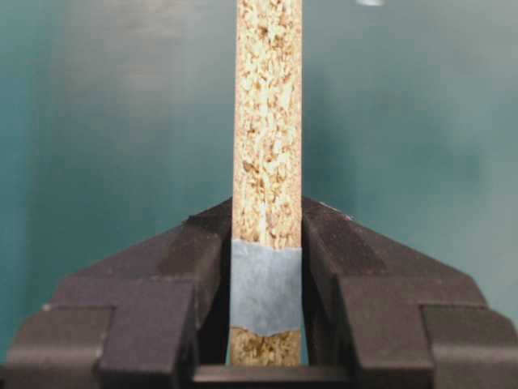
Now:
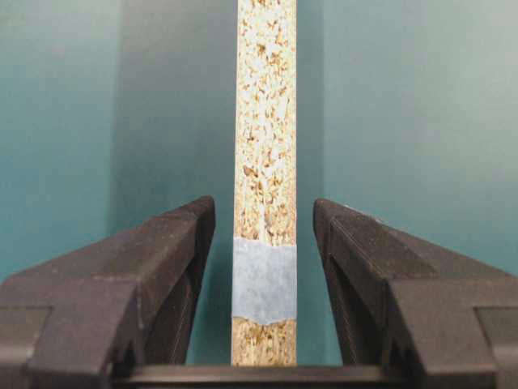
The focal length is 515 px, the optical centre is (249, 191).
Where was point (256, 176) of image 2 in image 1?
moved
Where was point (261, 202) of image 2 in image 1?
moved
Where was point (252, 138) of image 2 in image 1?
moved
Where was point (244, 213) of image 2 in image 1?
moved
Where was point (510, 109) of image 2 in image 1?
out of view
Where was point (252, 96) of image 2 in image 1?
moved
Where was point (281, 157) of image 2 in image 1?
moved
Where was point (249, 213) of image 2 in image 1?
moved
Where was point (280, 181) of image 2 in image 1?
moved
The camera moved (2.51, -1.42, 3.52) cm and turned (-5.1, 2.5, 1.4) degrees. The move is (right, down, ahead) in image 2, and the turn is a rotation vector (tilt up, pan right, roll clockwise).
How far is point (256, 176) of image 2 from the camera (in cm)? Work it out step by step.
In image 1: it moved, so can't triangulate
Depth by eye ≈ 4.7 cm
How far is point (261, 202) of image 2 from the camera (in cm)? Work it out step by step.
In image 1: it moved, so can't triangulate
Depth by eye ≈ 4.7 cm
